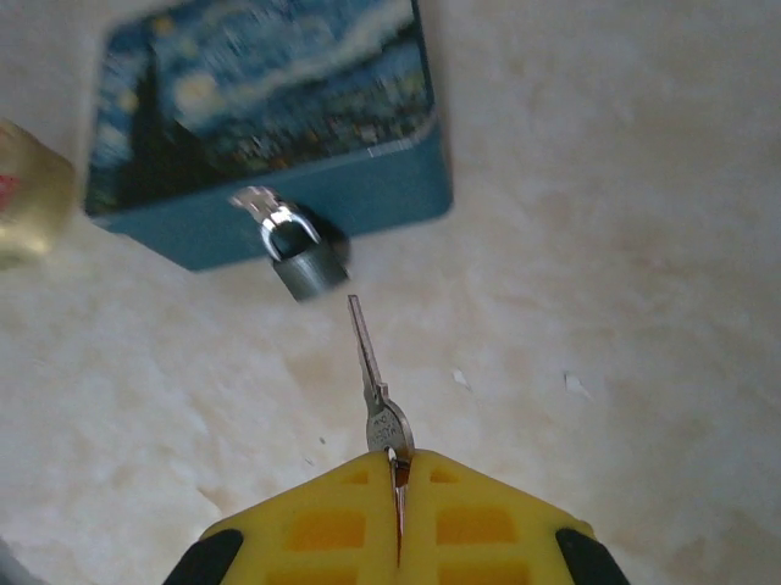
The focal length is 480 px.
In distance from the camera, the thin silvery metal key compared with the padlock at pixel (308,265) is closer.
Relative to the blue painted tin at pixel (302,98), the thin silvery metal key in camera depth is closer.
Vertical direction of the blue painted tin at pixel (302,98) from the padlock in the frame: up
Vertical direction in the photo, the thin silvery metal key to the blue painted tin at pixel (302,98): up.
